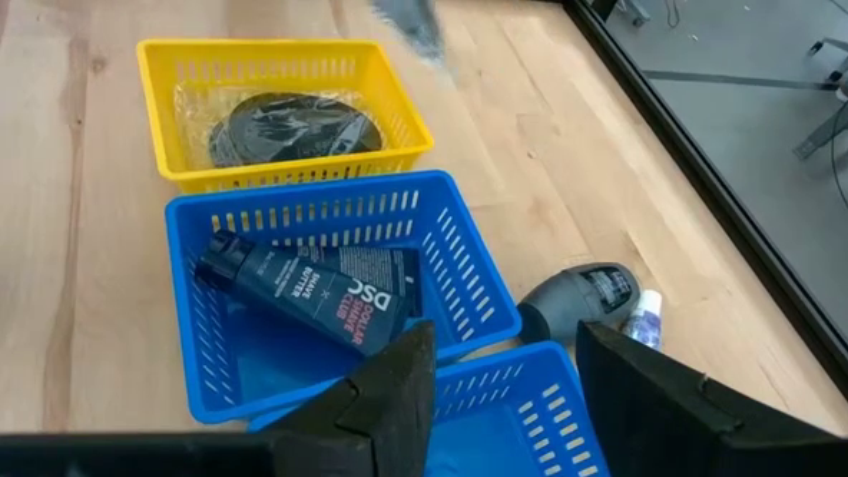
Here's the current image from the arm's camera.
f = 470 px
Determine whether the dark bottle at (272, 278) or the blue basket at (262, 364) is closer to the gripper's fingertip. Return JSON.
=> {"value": "dark bottle"}
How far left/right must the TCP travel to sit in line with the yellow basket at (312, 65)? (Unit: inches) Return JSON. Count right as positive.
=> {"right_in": -5}
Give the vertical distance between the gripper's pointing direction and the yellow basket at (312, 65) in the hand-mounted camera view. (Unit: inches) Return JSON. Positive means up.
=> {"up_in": 3}
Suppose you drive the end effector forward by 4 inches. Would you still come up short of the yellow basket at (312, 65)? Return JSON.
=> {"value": true}
